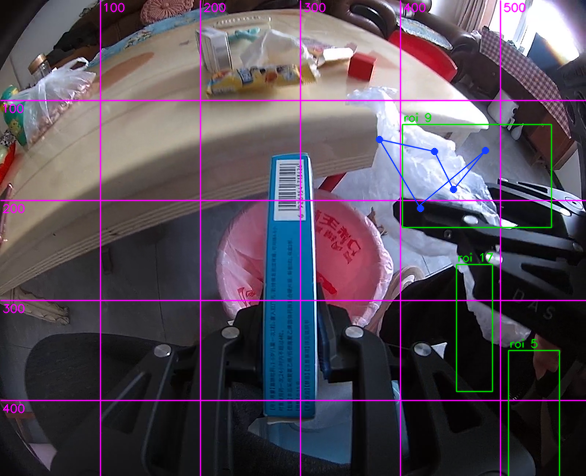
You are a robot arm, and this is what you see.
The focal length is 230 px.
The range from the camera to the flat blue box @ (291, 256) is 82 millimetres.
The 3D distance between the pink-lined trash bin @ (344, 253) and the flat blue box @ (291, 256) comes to 369 millimetres.
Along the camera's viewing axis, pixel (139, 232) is 626 millimetres out.
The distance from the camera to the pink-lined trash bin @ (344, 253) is 435 millimetres.
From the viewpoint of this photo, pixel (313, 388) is 62 millimetres away.
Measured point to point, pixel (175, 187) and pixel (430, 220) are 210 millimetres apart.
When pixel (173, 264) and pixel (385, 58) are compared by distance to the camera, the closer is pixel (385, 58).
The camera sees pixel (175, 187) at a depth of 194 millimetres.
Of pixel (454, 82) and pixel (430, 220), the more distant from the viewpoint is pixel (454, 82).
